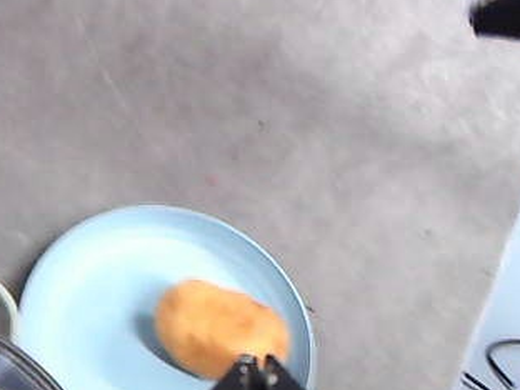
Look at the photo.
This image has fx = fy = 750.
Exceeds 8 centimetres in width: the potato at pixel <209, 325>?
No
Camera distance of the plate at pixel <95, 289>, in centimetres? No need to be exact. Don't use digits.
Fifty-one centimetres
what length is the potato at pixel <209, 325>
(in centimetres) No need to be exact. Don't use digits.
Nine centimetres
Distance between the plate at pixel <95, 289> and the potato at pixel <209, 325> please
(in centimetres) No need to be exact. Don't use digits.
Nine centimetres
